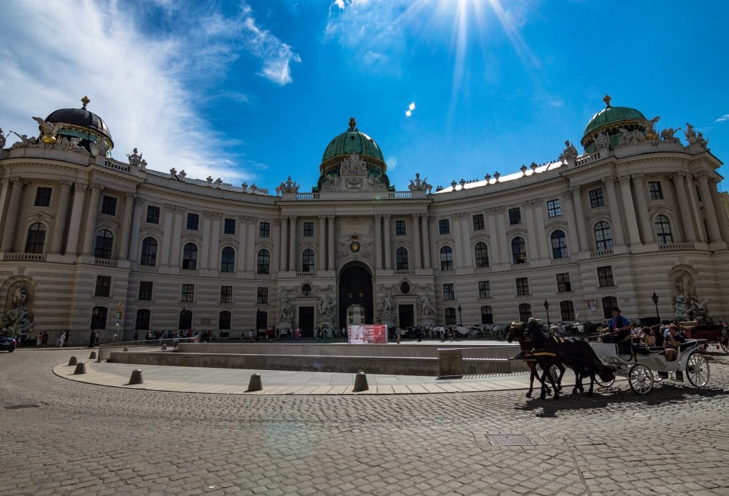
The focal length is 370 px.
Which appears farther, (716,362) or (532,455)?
(716,362)

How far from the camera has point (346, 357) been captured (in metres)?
17.6

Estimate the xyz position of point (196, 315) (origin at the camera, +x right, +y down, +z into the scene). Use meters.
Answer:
(-19.46, 7.87, 42.88)

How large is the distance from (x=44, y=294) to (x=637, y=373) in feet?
145

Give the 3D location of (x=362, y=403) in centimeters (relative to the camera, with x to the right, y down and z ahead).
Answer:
(-7, 436, 1039)

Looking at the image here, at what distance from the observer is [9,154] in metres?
37.2

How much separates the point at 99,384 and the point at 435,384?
12.8m

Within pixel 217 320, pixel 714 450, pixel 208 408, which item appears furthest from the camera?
pixel 217 320

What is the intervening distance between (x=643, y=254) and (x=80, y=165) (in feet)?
187

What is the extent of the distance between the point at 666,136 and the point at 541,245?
1699 centimetres

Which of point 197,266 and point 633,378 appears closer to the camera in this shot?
point 633,378

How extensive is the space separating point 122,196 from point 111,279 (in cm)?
943

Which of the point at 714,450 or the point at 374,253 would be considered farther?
the point at 374,253

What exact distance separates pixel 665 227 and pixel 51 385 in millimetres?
49406

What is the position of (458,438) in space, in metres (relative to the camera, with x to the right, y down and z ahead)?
(1.74, 3.54, 6.87)

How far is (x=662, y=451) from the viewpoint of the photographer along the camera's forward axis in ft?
19.1

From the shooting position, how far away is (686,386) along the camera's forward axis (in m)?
11.5

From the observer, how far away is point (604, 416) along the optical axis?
826cm

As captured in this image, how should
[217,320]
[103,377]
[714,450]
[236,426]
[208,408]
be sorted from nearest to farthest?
[714,450] → [236,426] → [208,408] → [103,377] → [217,320]

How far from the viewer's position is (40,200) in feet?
122

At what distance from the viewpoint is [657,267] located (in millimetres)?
35438

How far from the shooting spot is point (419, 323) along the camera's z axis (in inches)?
1763

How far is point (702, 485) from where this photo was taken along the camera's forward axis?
4.61 metres
